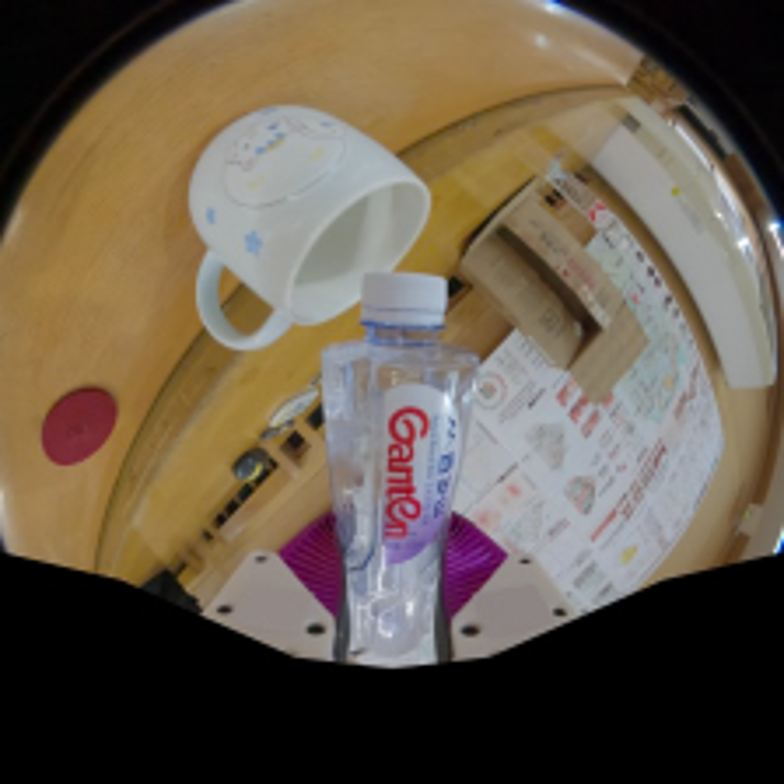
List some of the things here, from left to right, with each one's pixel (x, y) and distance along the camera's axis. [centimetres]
- white mug: [295, 201], 7.6 cm
- brown cardboard box: [530, 257], 51.9 cm
- printed paper sheet: [607, 491], 69.2 cm

